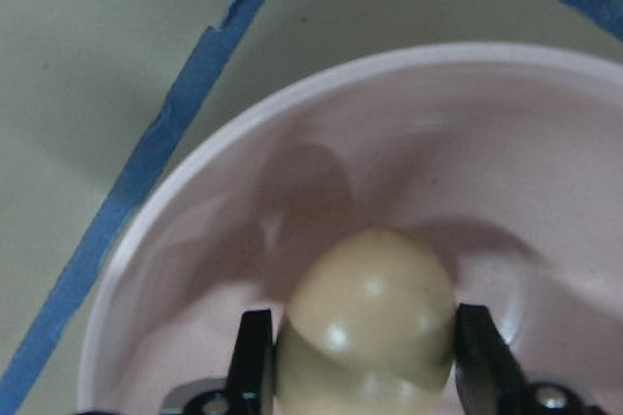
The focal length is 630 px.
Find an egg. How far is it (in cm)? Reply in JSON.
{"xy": [367, 332], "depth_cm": 14.6}
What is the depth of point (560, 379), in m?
0.175
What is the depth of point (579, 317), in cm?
17.3
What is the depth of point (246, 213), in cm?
16.9
